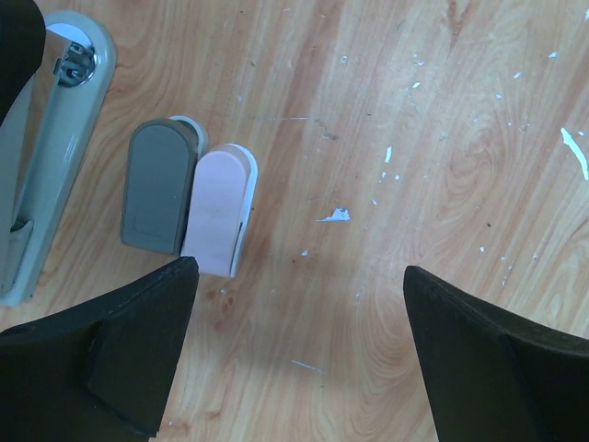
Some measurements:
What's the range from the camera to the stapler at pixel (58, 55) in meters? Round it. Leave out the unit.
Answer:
0.15
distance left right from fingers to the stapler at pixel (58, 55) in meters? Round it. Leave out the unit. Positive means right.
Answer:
-0.11
